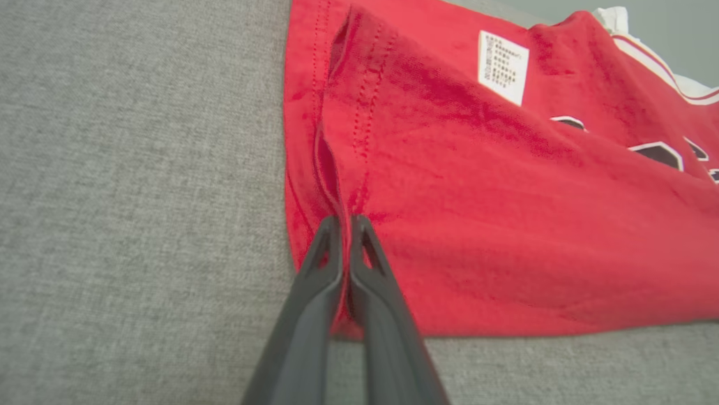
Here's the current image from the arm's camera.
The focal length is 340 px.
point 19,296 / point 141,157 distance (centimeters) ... 4.9
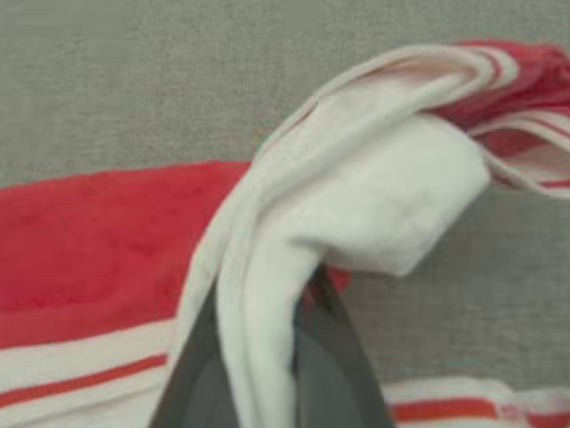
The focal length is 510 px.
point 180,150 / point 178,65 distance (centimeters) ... 4.7
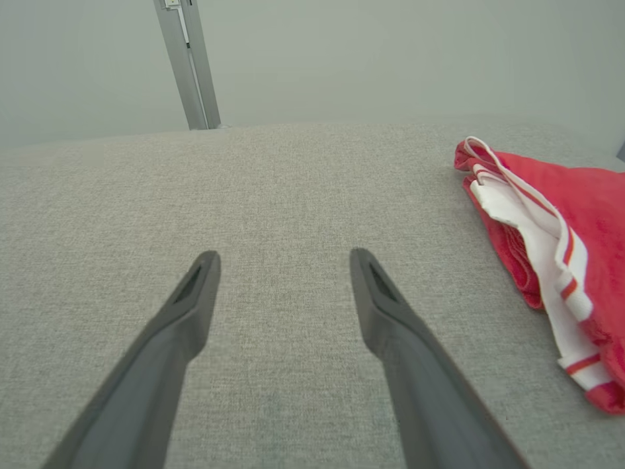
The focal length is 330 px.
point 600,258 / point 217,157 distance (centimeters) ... 30.2
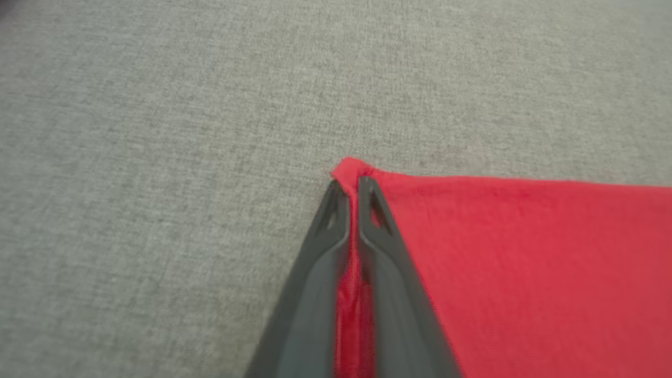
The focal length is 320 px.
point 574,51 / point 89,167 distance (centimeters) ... 20.8
